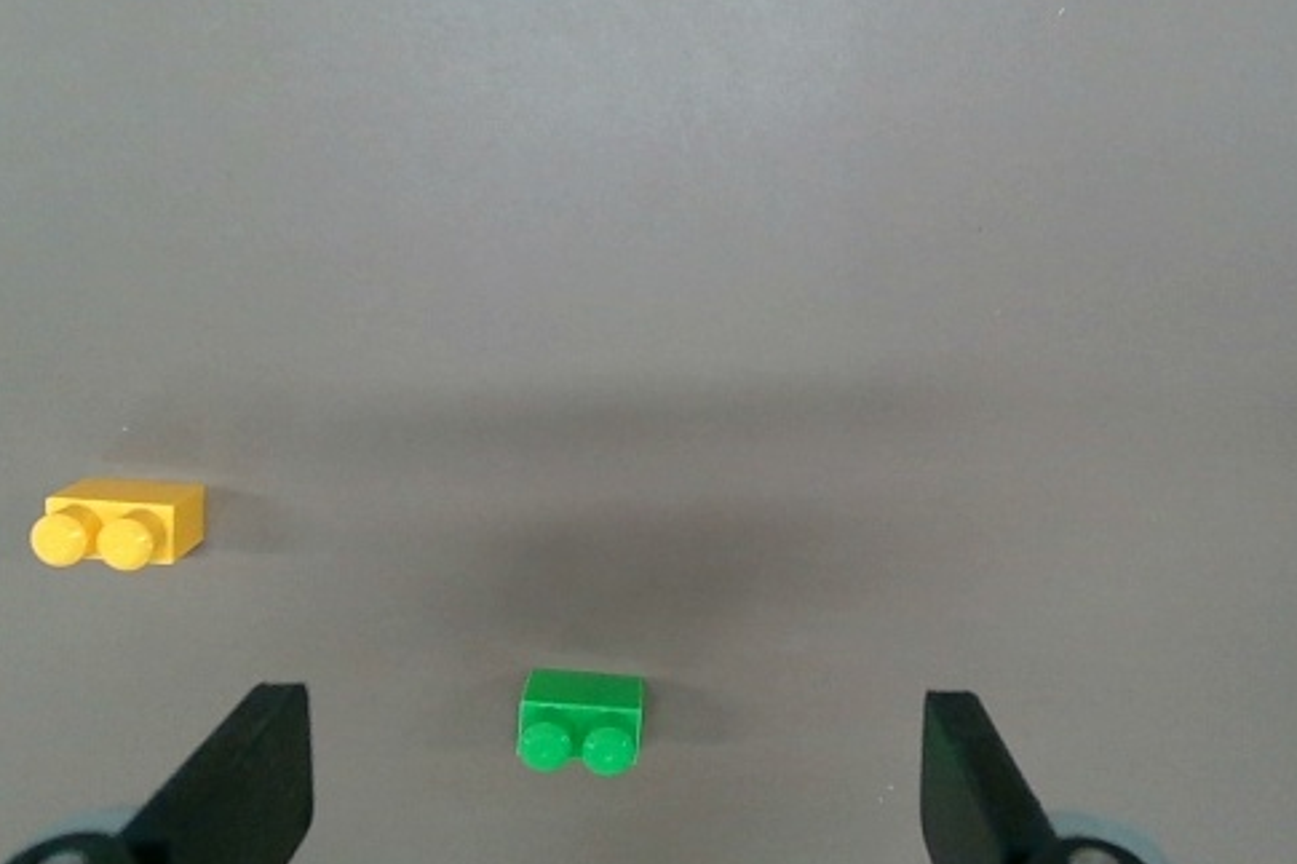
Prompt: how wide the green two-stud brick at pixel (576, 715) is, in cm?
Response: 6.1cm.

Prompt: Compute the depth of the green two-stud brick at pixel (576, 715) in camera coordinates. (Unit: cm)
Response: 53.1cm.

